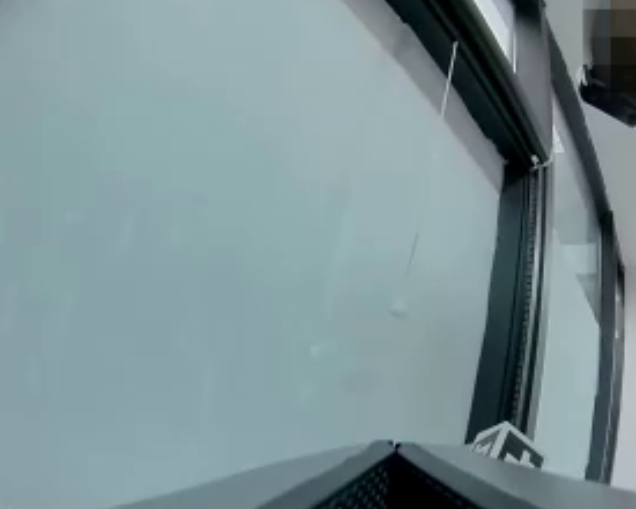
Operator: how far away is pixel (223, 406) from the camera in this shot
Report lengths in m. No need to be exact. Tell me briefly.
Robot: Around 0.29 m.
Operator: What's the distance to pixel (366, 220) from the camera position in m? No need to be exact. Tell me briefly.
Robot: 0.42 m.
Operator: Depth to pixel (426, 274), please. Report lengths in m. No need to be exact. Answer in a sentence.
Robot: It's about 0.48 m away.
Operator: Let me check the distance from pixel (632, 359) to pixel (223, 406). Report lengths in m. No need to be exact. Tell me briefly.
Robot: ~2.25 m
